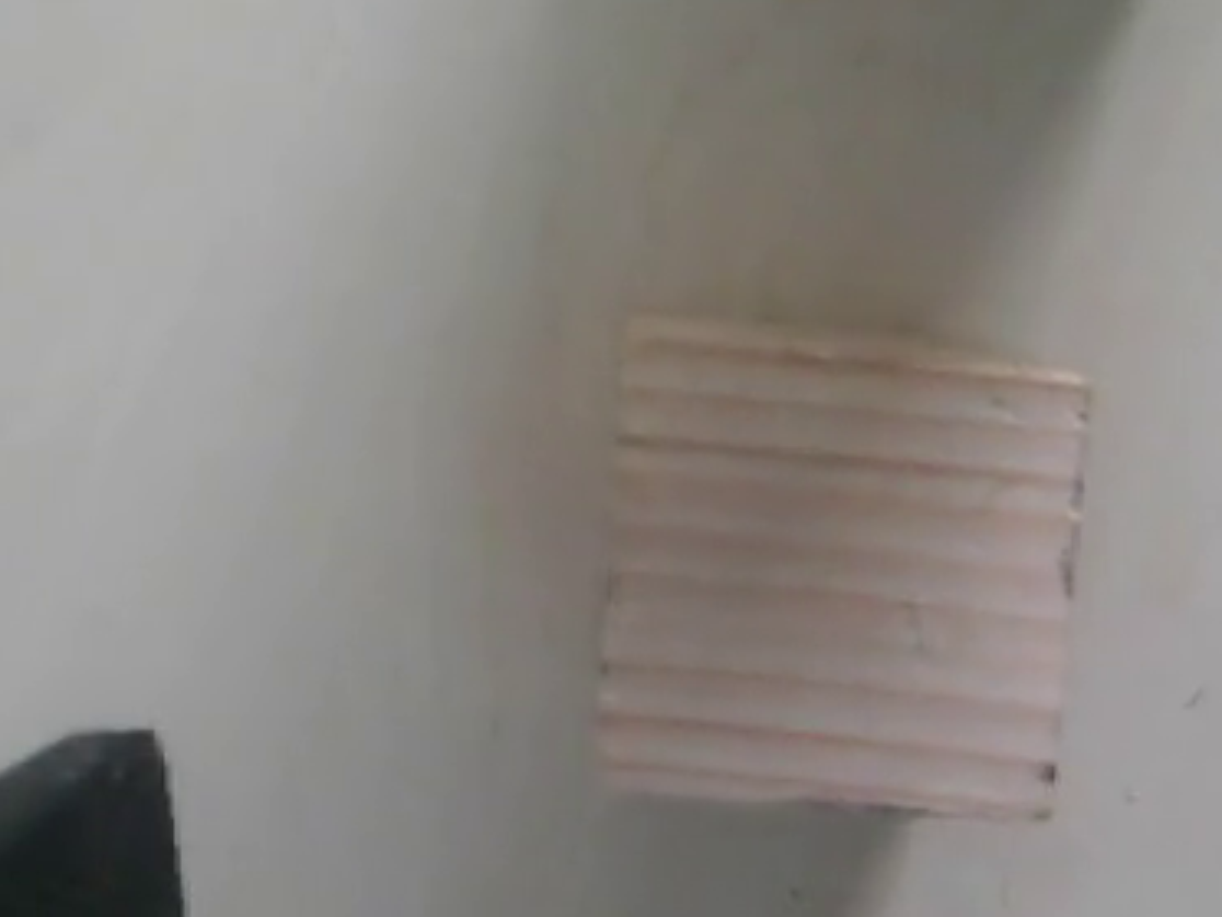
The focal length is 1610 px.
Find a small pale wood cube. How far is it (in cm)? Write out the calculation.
Position in the image: (842, 511)
Edges: (823, 801), (860, 339)
Size in pixels = sqrt((860 - 823)^2 + (801 - 339)^2) = 463 px
Actual size ≈ 4.9 cm
Depth = focal length * actual size / size in pixels = 1610 * 4.9 / 463 = 17.0 cm
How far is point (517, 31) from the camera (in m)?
0.207
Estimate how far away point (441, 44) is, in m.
0.206
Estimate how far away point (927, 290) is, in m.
0.216
